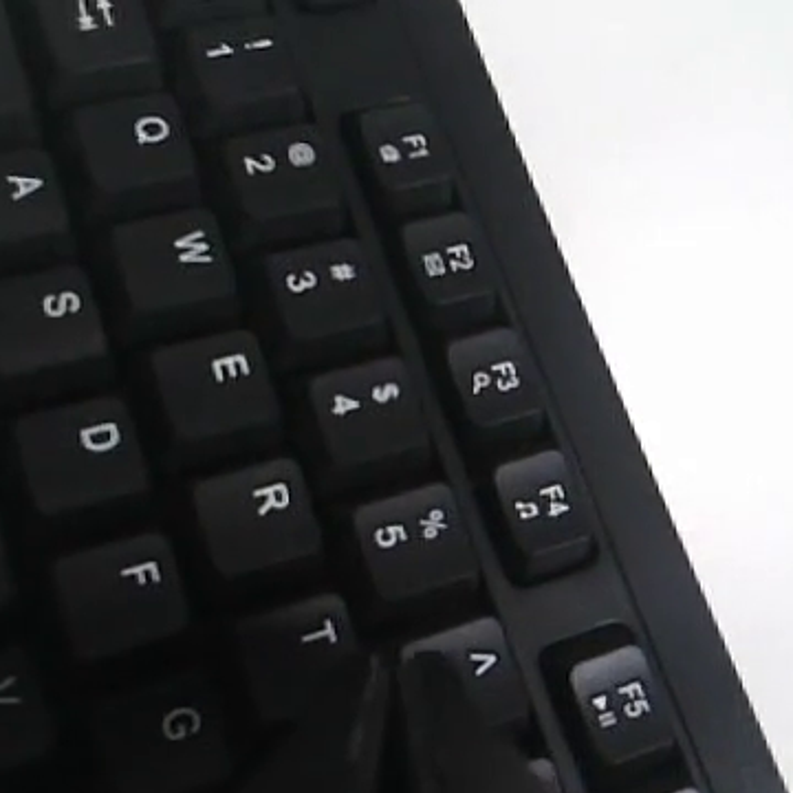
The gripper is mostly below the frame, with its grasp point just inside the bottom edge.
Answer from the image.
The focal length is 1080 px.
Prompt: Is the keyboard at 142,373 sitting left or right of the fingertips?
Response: Left.

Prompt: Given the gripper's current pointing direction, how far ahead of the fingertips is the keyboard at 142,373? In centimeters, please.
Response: ~4.0cm.

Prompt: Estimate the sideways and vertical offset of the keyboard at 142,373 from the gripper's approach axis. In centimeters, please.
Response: Left by 3.2cm and up by 3.7cm.

